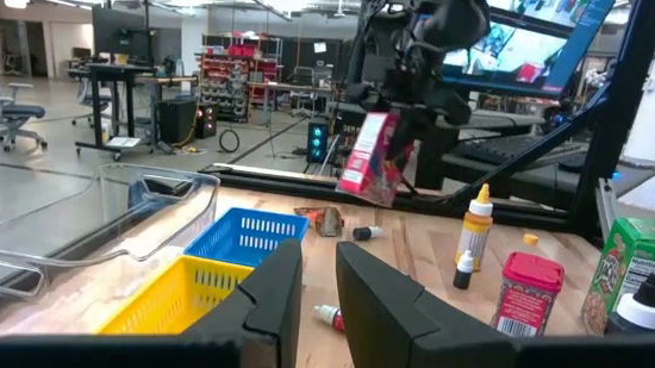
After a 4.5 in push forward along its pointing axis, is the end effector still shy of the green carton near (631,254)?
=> yes
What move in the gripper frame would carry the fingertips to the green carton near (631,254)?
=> right 12.9 in; down 5.2 in; forward 9.2 in
